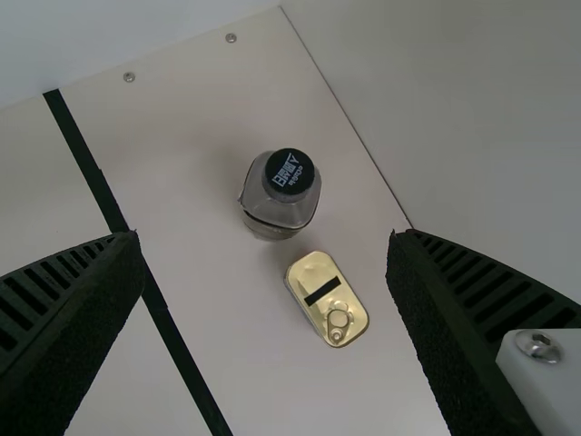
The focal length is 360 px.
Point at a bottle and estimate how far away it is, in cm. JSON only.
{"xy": [281, 191], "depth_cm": 26.5}
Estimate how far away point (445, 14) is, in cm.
27.6
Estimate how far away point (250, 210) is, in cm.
30.4
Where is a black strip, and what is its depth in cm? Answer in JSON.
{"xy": [333, 282], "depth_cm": 37.6}
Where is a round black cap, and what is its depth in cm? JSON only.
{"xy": [289, 172], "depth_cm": 26.8}
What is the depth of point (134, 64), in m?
0.442
